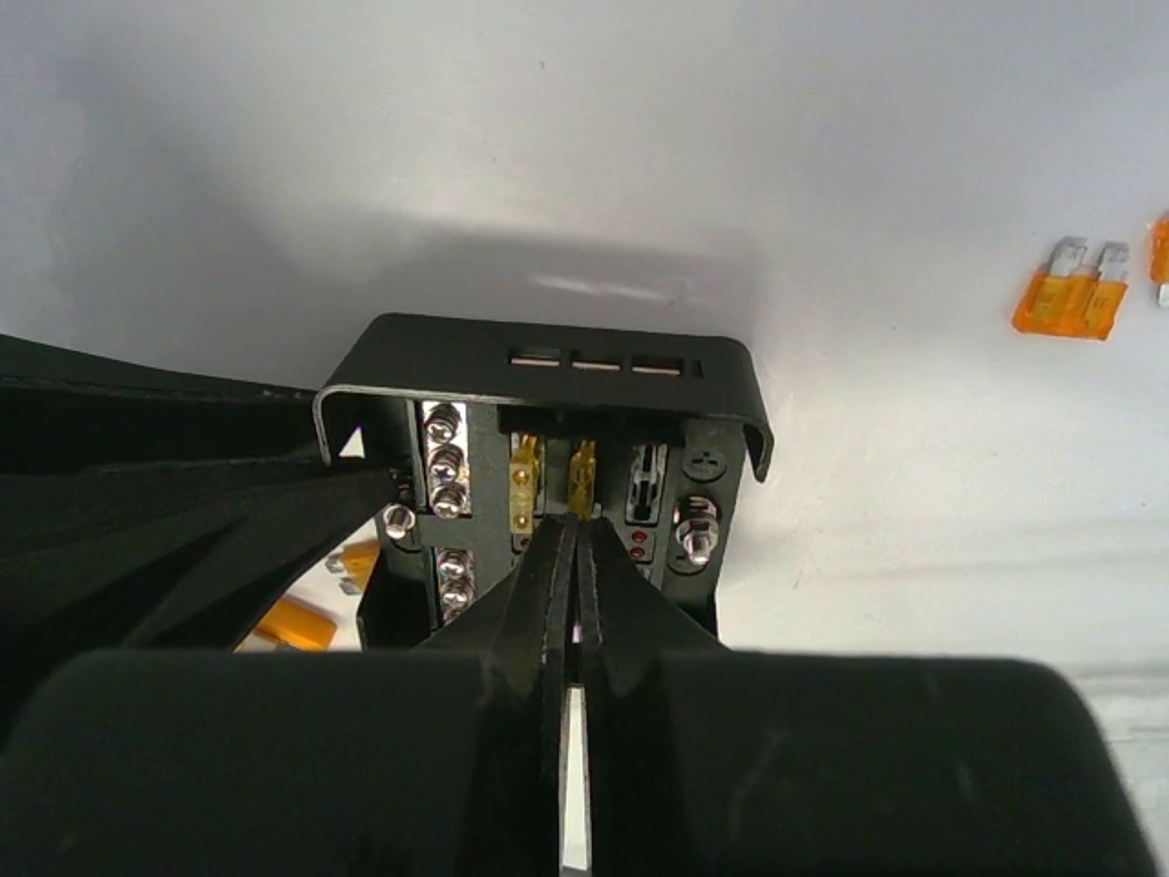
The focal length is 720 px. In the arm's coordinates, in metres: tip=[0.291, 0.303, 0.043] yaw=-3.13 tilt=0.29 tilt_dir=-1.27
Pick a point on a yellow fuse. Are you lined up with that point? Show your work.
Yellow fuse: at (525, 464)
Where the gripper would land: (567, 501)
Gap right in the picture ≈ -0.008 m
Gap up in the picture ≈ 0.013 m
Picture right, in the arm's axes = (cos(yaw), sin(yaw)) = (cos(-3.13), sin(-3.13)) = (-1.000, -0.012)
Picture up, in the arm's axes = (-sin(yaw), cos(yaw)) = (0.012, -1.000)
Move = gap right * picture right + gap up * picture up = -0.008 * (-1.000, -0.012) + 0.013 * (0.012, -1.000) = (0.008, -0.013) m
Target = tip + move = (0.291, 0.303) + (0.008, -0.013) = (0.299, 0.290) m
Length of the move = sqrt(0.008^2 + (-0.013)^2) = 0.015 m
Lined up (within 0.02 m)? 0.015 < 0.02, so yes
